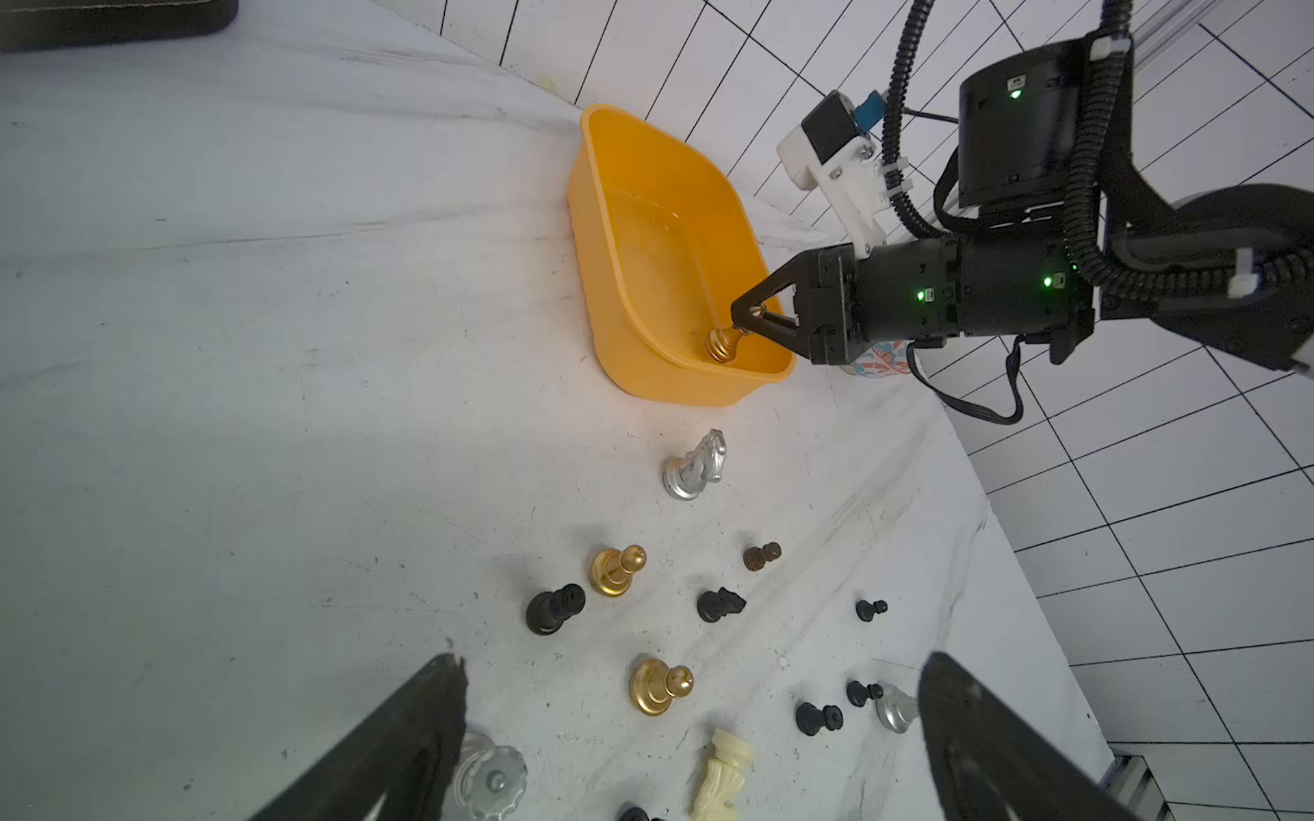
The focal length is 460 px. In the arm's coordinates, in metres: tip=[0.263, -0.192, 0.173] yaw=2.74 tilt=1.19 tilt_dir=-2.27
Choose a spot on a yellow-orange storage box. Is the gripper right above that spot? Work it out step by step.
Yellow-orange storage box: pixel (639, 213)
Going straight down, the gripper lands at: (467, 725)
Offset right in the image ≈ 0.056 m
Offset up in the image ≈ 0.389 m
Image right, in the arm's axes = (cos(yaw), sin(yaw)) = (cos(2.74), sin(2.74)) = (-0.920, 0.391)
Image up, in the arm's axes = (-sin(yaw), cos(yaw)) = (-0.391, -0.920)
Move = offset right × image right + offset up × image up = 0.056 × (-0.920, 0.391) + 0.389 × (-0.391, -0.920) = (-0.204, -0.336) m
New position = tip + move = (0.263, -0.192) + (-0.204, -0.336) = (0.059, -0.528) m
Length of the move = √((-0.204)² + (-0.336)²) = 0.393 m
Lined up (within 0.02 m)? 0.393 ≥ 0.02, so no
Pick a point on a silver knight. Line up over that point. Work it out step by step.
Silver knight: pixel (697, 466)
Going straight down, the gripper lands at: (467, 725)
Offset right in the image ≈ 0.104 m
Offset up in the image ≈ 0.136 m
Image right, in the arm's axes = (cos(yaw), sin(yaw)) = (cos(2.74), sin(2.74)) = (-0.920, 0.391)
Image up, in the arm's axes = (-sin(yaw), cos(yaw)) = (-0.391, -0.920)
Move = offset right × image right + offset up × image up = 0.104 × (-0.920, 0.391) + 0.136 × (-0.391, -0.920) = (-0.149, -0.084) m
New position = tip + move = (0.263, -0.192) + (-0.149, -0.084) = (0.114, -0.276) m
Length of the move = √((-0.149)² + (-0.084)²) = 0.171 m
Lined up already (within 0.02 m)? 0.171 ≥ 0.02, so no
